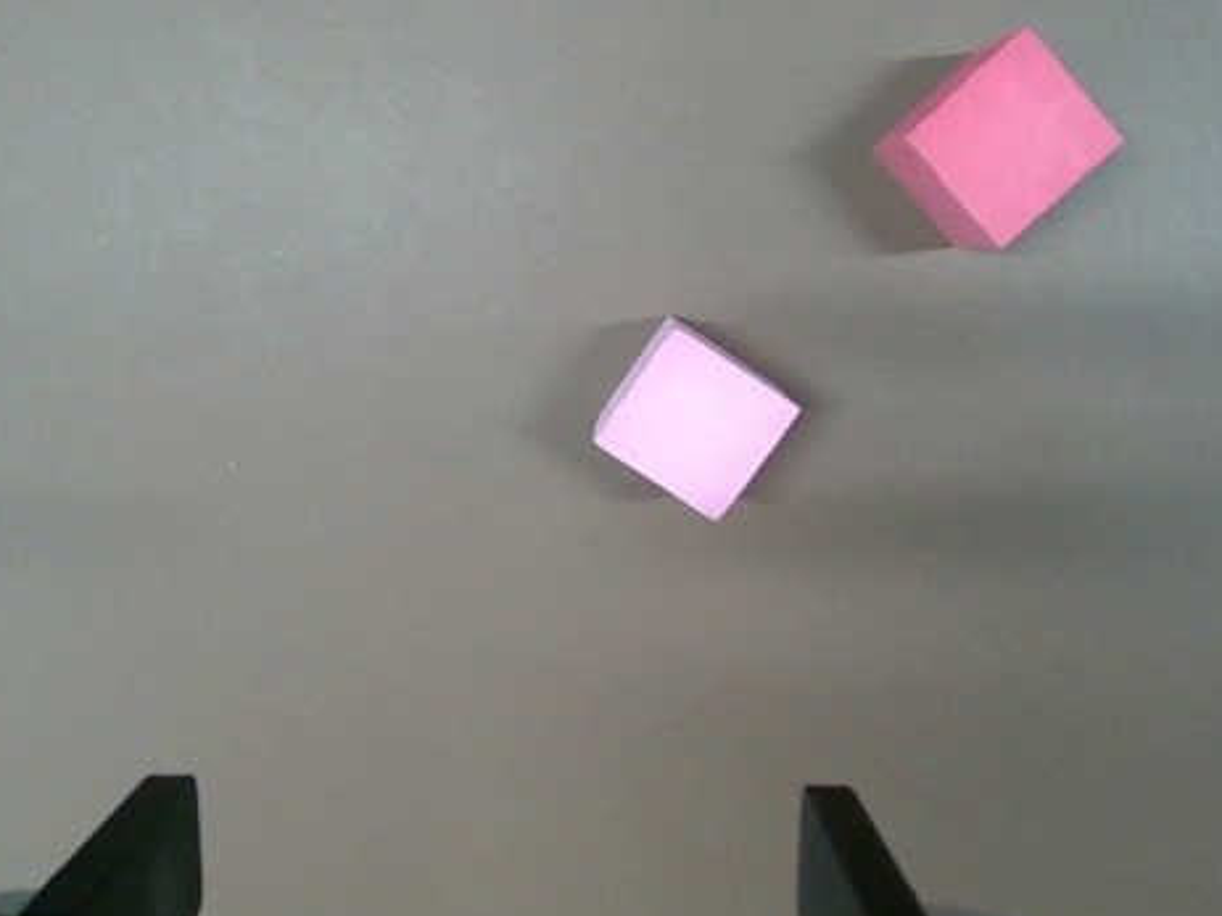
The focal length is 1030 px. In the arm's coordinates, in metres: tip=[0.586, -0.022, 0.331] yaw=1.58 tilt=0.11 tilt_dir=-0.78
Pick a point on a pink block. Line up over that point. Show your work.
Pink block: pixel (698, 421)
Where the gripper would land: (597, 466)
Offset right in the picture ≈ 0.045 m
Offset up in the picture ≈ 0.031 m
Picture right, in the arm's axes = (cos(yaw), sin(yaw)) = (cos(1.58), sin(1.58)) = (-0.009, 1.000)
Picture up, in the arm's axes = (-sin(yaw), cos(yaw)) = (-1.000, -0.009)
Move = offset right × picture right + offset up × picture up = 0.045 × (-0.009, 1.000) + 0.031 × (-1.000, -0.009) = (-0.031, 0.045) m
Target = tip + move = (0.586, -0.022) + (-0.031, 0.045) = (0.555, 0.023) m
Distance to move = √((-0.031)² + 0.045²) = 0.055 m
Lined up before the move (within 0.02 m)? 0.055 ≥ 0.02, so no
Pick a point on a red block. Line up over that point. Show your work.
Red block: pixel (1001, 138)
Where the gripper would land: (597, 466)
Offset right in the picture ≈ 0.162 m
Offset up in the picture ≈ 0.141 m
Picture right, in the arm's axes = (cos(yaw), sin(yaw)) = (cos(1.58), sin(1.58)) = (-0.009, 1.000)
Picture up, in the arm's axes = (-sin(yaw), cos(yaw)) = (-1.000, -0.009)
Move = offset right × picture right + offset up × picture up = 0.162 × (-0.009, 1.000) + 0.141 × (-1.000, -0.009) = (-0.142, 0.161) m
Target = tip + move = (0.586, -0.022) + (-0.142, 0.161) = (0.444, 0.139) m
Distance to move = √((-0.142)² + 0.161²) = 0.215 m
Lined up before the move (within 0.02 m)? 0.215 ≥ 0.02, so no
